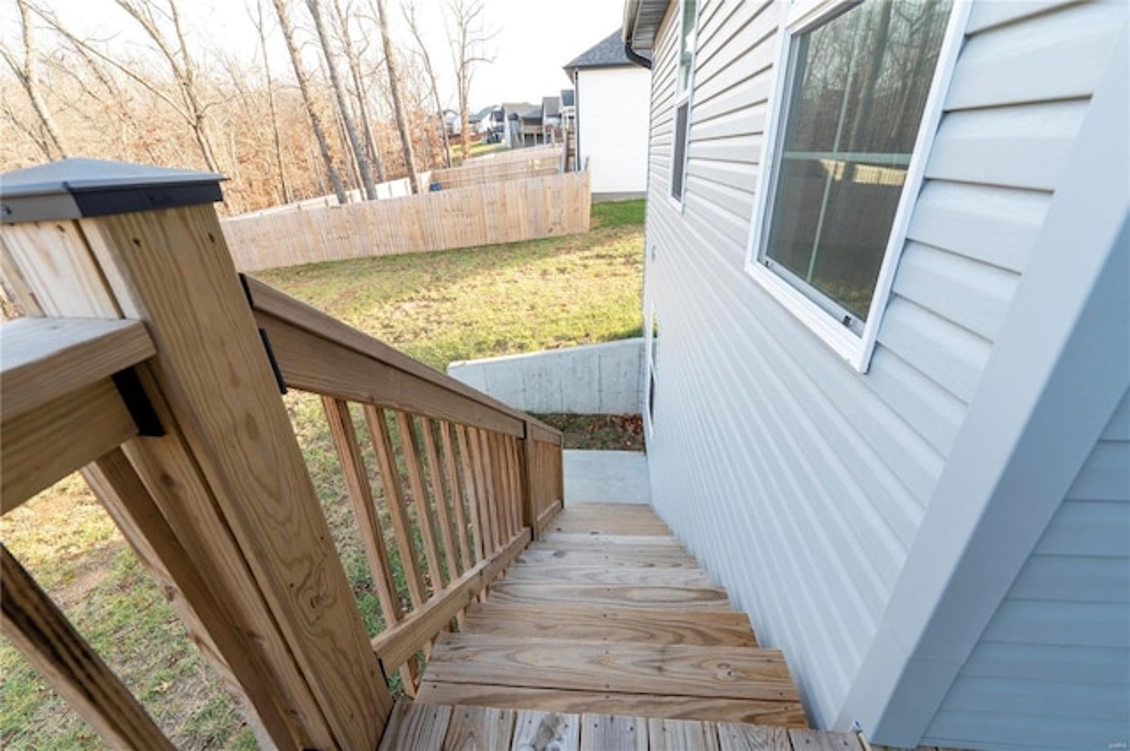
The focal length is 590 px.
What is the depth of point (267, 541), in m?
1.008
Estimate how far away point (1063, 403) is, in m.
0.973
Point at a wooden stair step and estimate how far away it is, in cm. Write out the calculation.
Position in the image: (585, 730)
Endpoints: (387, 727), (860, 744)
Apparent size = √((860 - 387)² + (744 - 727)²) = 473 px
True size ≈ 102.1 cm
Distance from the camera = focal length × true size / apparent size = 590 × 102.1 / 473 = 127.4 cm
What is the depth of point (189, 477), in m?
0.943
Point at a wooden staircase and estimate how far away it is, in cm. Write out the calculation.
Position in the image: (604, 656)
Endpoints: (431, 656), (781, 656)
Apparent size = 781 - 431 = 350 px
True size ≈ 88.7 cm
Distance from the camera = focal length × true size / apparent size = 590 × 88.7 / 350 = 149.5 cm
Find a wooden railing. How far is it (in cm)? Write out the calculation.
Position in the image: (421, 469)
Endpoints: (248, 278), (484, 589)
Apparent size = √((484 - 248)² + (589 - 278)²) = 390 px
True size ≈ 104.0 cm
Distance from the camera = focal length × true size / apparent size = 590 × 104.0 / 390 = 157.3 cm
